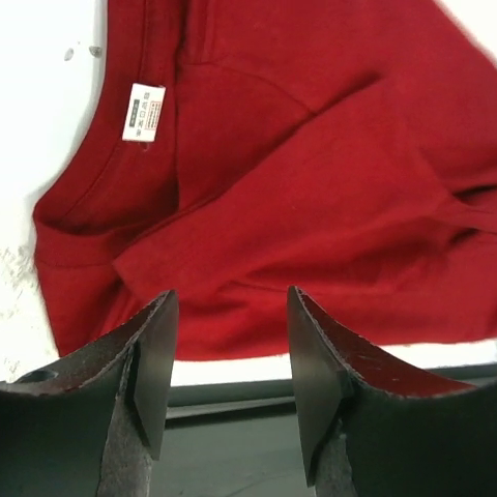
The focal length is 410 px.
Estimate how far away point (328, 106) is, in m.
0.23
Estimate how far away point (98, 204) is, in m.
0.20
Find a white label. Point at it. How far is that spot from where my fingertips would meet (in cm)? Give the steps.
Where the fingertips would meet: at (230, 300), depth: about 14.9 cm
White label: at (147, 98), depth: about 18.8 cm
Ahead = object depth - fingertip depth = 18.8 - 14.9 = 3.9 cm
Right of the fingertips: about -3.9 cm
Down from the fingertips: about -8.9 cm
Straight-line distance = sqrt(ahead^2 + right^2 + down^2) = sqrt(3.9^2 + (-3.9)^2 + (-8.9)^2) = 10.5 cm
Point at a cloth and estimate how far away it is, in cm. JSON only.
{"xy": [345, 154], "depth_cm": 24.6}
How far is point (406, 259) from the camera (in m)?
0.30
